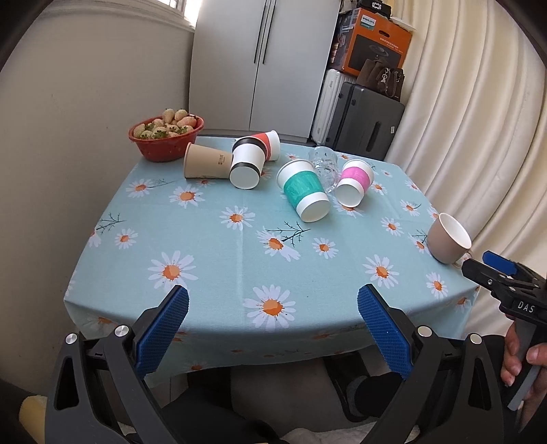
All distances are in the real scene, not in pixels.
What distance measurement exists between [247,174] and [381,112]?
3.829 ft

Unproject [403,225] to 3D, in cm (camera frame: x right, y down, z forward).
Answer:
(28.6, -0.7, 40.6)

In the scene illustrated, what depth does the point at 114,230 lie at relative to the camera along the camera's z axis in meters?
0.269

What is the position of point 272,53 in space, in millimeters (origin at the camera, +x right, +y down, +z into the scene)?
(-15, -1269, 1146)

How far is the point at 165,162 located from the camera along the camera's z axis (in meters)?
0.424

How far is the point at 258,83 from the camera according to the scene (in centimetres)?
132.1

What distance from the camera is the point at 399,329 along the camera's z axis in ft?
0.227

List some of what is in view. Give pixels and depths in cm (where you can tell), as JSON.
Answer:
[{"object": "clear glass", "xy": [325, 167]}, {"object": "desk", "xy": [212, 260], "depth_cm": 27.2}]

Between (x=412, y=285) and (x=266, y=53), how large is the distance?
1634 mm

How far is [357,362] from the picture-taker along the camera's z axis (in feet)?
1.697

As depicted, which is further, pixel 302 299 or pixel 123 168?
pixel 123 168

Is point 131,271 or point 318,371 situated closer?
point 131,271

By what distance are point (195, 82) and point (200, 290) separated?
5.357 ft

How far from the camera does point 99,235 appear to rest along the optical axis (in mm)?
255

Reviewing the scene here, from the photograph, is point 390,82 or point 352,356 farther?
point 390,82

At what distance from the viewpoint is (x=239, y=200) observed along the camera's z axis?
1.207ft

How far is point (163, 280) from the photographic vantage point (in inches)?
9.27

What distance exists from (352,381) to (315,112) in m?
1.774
